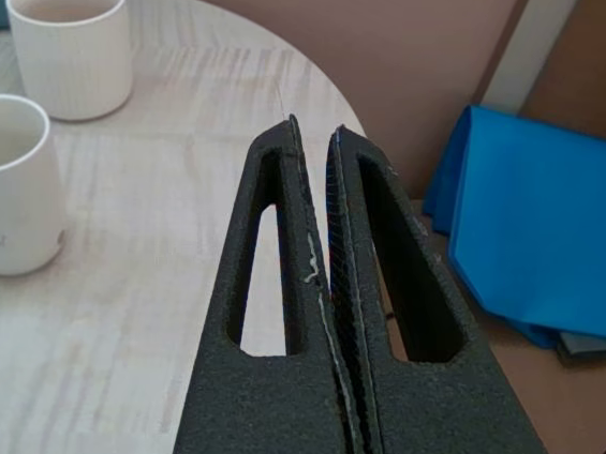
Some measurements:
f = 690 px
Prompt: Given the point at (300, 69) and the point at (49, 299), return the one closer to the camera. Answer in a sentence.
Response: The point at (49, 299) is nearer.

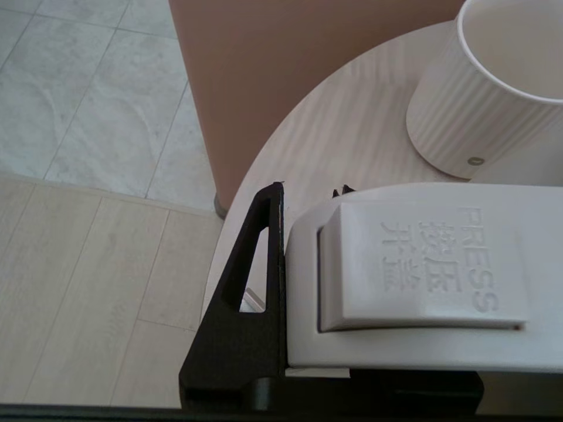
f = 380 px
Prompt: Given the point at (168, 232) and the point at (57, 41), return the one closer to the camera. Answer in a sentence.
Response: The point at (168, 232) is nearer.

